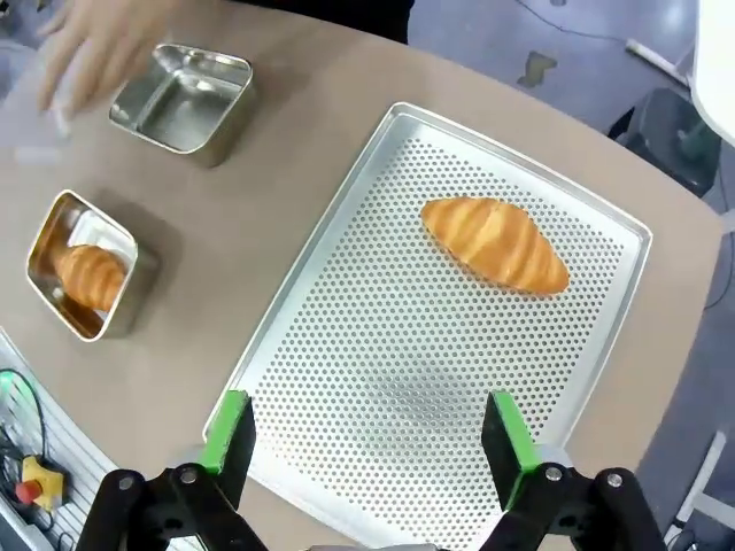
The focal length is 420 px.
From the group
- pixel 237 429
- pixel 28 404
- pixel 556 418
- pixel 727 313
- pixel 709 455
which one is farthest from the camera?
pixel 727 313

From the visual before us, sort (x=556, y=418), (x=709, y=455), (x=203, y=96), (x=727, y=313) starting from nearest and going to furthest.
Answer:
(x=556, y=418) → (x=203, y=96) → (x=709, y=455) → (x=727, y=313)

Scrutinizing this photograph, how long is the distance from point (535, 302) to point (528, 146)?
0.538ft

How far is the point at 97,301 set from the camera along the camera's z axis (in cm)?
39.5

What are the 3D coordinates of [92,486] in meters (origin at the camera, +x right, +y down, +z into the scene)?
(-0.470, 0.345, 0.535)

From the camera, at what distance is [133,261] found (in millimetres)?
366

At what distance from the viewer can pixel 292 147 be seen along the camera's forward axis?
0.429 metres

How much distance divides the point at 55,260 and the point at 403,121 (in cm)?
46.4

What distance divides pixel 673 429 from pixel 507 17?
5.587ft

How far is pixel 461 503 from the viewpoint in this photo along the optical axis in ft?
1.131

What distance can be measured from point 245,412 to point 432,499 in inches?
11.57

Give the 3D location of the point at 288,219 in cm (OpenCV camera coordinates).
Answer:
(-8.1, -6.5, 41.5)

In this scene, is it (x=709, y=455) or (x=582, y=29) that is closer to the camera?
(x=709, y=455)

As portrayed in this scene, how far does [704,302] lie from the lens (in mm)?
344

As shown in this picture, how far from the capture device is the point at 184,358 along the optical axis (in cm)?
40.5

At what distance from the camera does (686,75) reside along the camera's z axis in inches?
47.85

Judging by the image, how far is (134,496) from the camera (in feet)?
0.258

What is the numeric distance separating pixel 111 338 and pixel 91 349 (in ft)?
0.221

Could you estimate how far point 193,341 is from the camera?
40.7cm

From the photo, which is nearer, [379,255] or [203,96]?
[379,255]

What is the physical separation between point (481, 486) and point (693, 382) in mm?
1261

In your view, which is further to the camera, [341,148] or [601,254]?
[341,148]

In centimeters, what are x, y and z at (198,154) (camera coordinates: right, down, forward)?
(-17.7, -13.5, 39.4)
